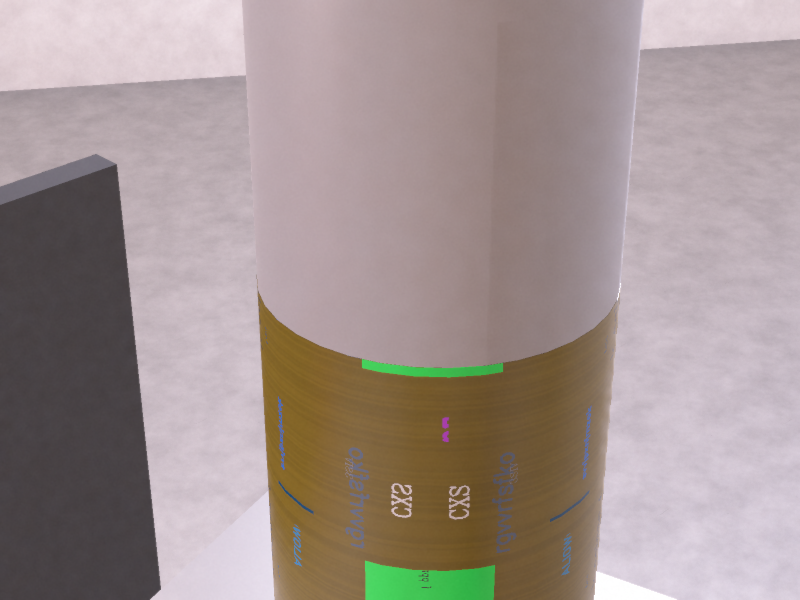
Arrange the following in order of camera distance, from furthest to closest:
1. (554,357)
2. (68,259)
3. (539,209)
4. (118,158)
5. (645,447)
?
(118,158), (645,447), (68,259), (554,357), (539,209)

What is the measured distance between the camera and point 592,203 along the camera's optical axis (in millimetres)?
313

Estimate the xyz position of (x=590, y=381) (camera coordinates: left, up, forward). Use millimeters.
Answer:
(-44, -19, 338)

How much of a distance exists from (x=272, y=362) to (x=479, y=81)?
9.5 centimetres

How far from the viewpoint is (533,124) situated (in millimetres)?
293

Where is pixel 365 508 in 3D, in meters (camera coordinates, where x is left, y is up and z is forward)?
(0.008, -0.049, 0.340)

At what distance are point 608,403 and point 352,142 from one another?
0.103 m

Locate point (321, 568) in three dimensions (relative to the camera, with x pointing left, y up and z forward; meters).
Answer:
(0.019, -0.066, 0.357)

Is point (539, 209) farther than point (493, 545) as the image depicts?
No

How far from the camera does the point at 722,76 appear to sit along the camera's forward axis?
3782mm

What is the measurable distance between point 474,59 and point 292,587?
15.5cm

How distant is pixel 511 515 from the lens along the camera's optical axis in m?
0.340

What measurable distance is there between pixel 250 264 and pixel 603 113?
259.4 centimetres

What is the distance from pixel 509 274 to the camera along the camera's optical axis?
1.010ft

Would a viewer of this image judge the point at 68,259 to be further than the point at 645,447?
No

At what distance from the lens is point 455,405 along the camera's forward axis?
12.65 inches

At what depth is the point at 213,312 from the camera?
8.891ft

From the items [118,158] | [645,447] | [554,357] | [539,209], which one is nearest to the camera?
[539,209]

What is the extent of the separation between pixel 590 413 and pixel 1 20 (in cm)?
349.6

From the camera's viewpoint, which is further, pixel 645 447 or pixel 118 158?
pixel 118 158

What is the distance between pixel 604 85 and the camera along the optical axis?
0.986ft

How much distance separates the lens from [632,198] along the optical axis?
314.0cm

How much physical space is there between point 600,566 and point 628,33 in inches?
72.49
